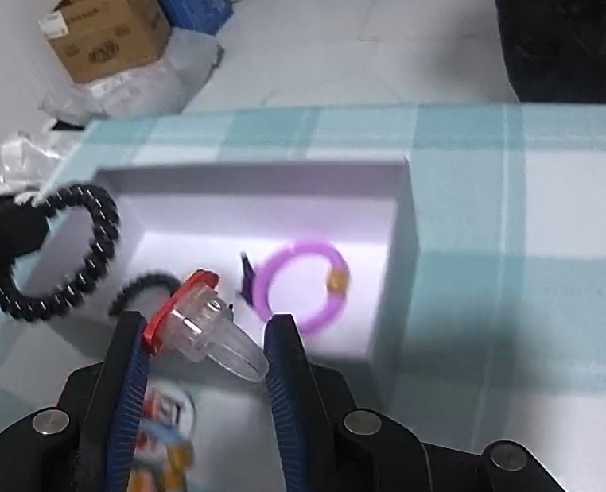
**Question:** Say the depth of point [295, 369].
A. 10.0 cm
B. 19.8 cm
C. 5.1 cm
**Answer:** A

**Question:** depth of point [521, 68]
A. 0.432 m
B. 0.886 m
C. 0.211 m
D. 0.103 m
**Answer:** A

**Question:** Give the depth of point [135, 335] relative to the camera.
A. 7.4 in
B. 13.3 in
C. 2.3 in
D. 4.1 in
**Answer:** D

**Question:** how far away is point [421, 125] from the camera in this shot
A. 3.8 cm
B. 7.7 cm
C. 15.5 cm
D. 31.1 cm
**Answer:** D

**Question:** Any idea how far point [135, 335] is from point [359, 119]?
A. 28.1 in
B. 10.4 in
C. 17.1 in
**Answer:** B

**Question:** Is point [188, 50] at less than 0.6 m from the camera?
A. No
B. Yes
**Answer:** A

